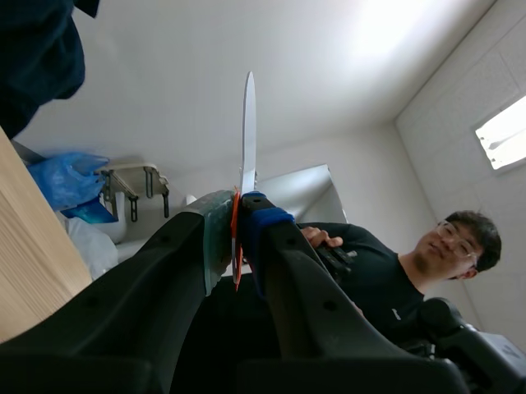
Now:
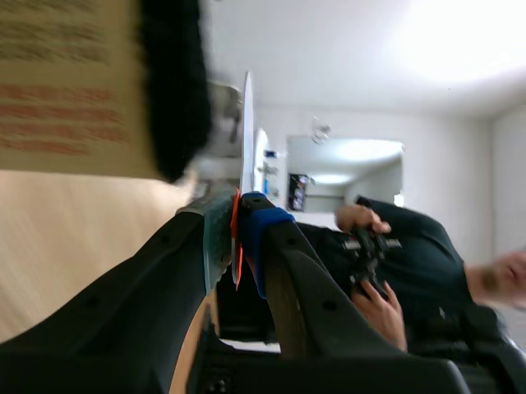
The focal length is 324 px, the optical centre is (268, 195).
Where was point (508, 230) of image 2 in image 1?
[446, 211]
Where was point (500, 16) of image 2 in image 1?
[358, 38]
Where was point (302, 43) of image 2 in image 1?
[199, 106]
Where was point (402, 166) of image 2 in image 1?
[335, 188]
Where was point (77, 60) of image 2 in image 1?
out of view
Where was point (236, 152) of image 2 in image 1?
hidden
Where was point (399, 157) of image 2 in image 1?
[330, 180]
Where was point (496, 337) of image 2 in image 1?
[455, 328]
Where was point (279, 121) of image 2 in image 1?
[208, 181]
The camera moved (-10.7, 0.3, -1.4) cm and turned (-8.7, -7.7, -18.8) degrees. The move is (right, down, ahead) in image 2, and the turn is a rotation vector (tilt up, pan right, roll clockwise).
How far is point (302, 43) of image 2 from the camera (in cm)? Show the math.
Match in image 1: (199, 106)
Lens distortion: small
Without the rotation = (199, 106) rotated by (8.7, 7.7, 18.8) degrees = (282, 41)
Parallax in x = 282 - 302 = -20 px
Pixels from centre = 282 - 268 = 14 px
Depth = (focal length * move right - pixels from centre * move ahead) / parallax = (324 * (-10.7) - 14 * (-1.4)) / (-20) = (-3466.8 - (-19.6)) / (-20) = -3447.2 / (-20) = 172.4 cm
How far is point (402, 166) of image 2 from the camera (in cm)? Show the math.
Match in image 1: (335, 188)
Lens distortion: small
Without the rotation = (335, 188) rotated by (8.7, 7.7, 18.8) degrees = (389, 168)
Parallax in x = 389 - 402 = -13 px
Pixels from centre = 389 - 268 = 121 px
Depth = (focal length * move right - pixels from centre * move ahead) / parallax = (324 * (-10.7) - 121 * (-1.4)) / (-13) = (-3466.8 - (-169.4)) / (-13) = -3297.4 / (-13) = 253.6 cm
